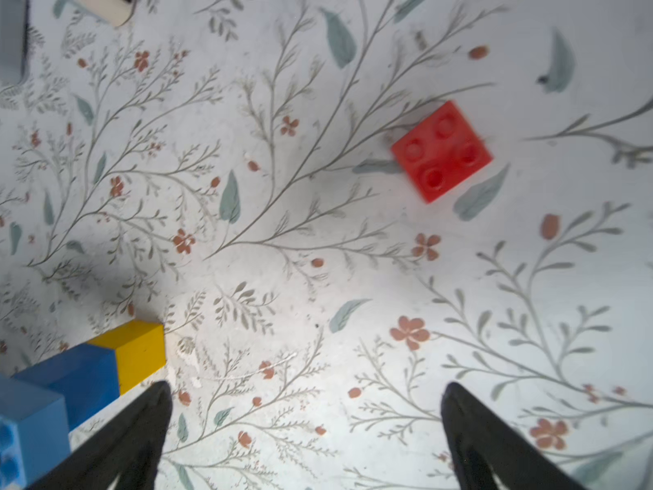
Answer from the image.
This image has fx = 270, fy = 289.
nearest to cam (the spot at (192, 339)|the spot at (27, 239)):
The spot at (192, 339).
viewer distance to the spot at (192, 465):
0.218 metres.
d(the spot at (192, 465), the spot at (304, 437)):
0.109 metres.
